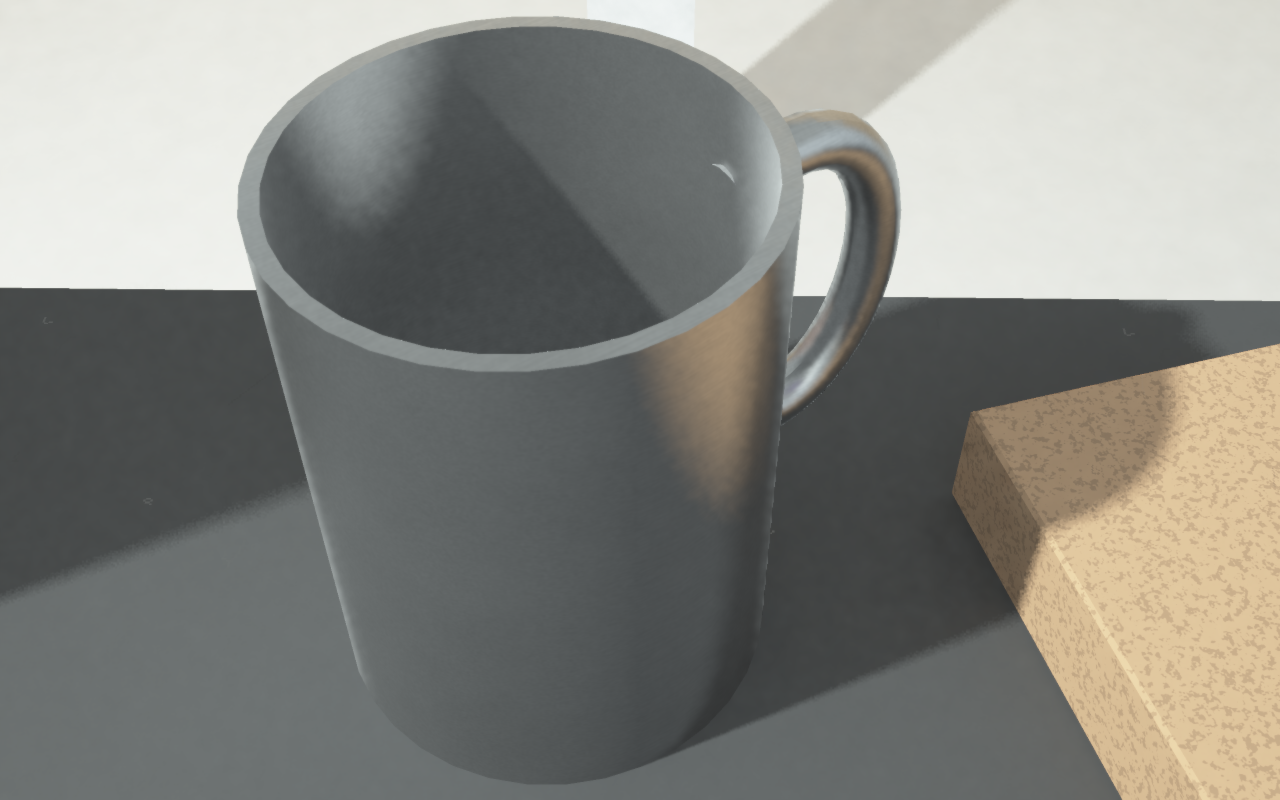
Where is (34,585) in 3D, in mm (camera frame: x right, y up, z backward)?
(-117, -36, -282)

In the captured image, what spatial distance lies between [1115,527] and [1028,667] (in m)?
0.031

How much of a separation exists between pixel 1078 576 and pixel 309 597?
0.142 m

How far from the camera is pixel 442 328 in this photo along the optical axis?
269mm

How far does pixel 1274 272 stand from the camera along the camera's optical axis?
1678mm

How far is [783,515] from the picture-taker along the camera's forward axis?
0.293 meters

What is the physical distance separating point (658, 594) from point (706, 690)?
0.038 meters

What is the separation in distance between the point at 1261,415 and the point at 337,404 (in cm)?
17.8

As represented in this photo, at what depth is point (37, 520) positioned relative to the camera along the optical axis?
0.293m

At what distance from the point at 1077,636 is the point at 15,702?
0.625 feet

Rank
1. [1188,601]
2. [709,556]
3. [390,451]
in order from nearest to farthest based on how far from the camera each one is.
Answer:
[390,451] → [709,556] → [1188,601]

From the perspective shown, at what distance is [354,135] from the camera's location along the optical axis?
22.8 cm

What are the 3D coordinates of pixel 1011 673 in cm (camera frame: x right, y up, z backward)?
(6.8, -5.0, -26.7)

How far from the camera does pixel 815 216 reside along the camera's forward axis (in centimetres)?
175.1

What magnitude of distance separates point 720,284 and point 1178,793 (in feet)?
0.361

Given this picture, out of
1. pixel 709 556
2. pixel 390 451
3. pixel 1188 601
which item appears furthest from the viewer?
pixel 1188 601

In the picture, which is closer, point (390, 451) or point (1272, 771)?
point (390, 451)

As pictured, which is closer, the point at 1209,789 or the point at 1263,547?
the point at 1209,789

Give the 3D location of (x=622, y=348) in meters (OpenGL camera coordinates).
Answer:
(-0.002, 0.006, -0.180)

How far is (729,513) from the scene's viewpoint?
21.9 cm

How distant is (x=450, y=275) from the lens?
10.28 inches

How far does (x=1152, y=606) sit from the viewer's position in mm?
246
